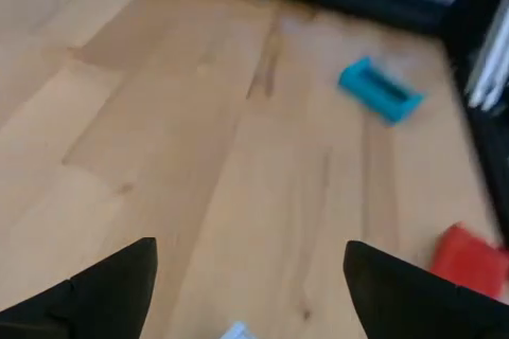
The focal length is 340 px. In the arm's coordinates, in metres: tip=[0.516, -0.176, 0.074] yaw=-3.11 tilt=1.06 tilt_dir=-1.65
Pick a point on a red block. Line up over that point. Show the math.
Red block: pixel (474, 265)
Going straight down, the gripper lands at: (210, 327)
Error right in the image ~ 0.143 m
Error up in the image ~ 0.035 m
Image right, in the arm's axes = (cos(yaw), sin(yaw)) = (cos(-3.11), sin(-3.11)) = (-1.000, -0.032)
Image up, in the arm's axes = (-sin(yaw), cos(yaw)) = (0.032, -1.000)
Move = error right * image right + error up * image up = 0.143 * (-1.000, -0.032) + 0.035 * (0.032, -1.000) = (-0.142, -0.040) m
Goal = tip + move = (0.516, -0.176) + (-0.142, -0.040) = (0.374, -0.216) m
Distance to move = sqrt((-0.142)**2 + (-0.040)**2) = 0.148 m
Lined up already (within 0.02 m)? 0.148 >= 0.02, so no
